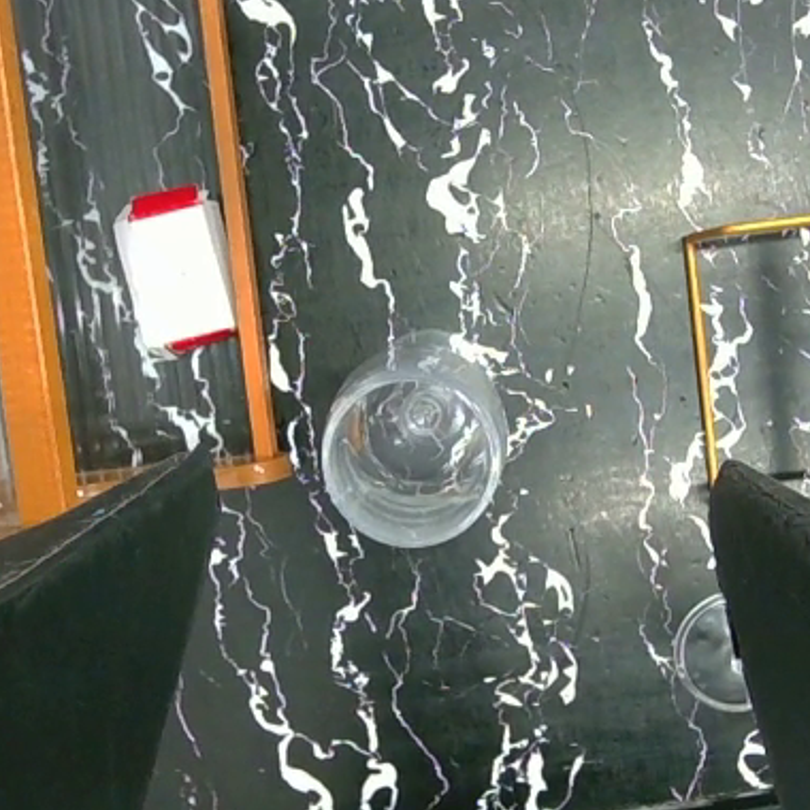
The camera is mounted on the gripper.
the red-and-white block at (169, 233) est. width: 5.4cm
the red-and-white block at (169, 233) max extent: 8.0cm
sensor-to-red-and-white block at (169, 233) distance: 42.2cm
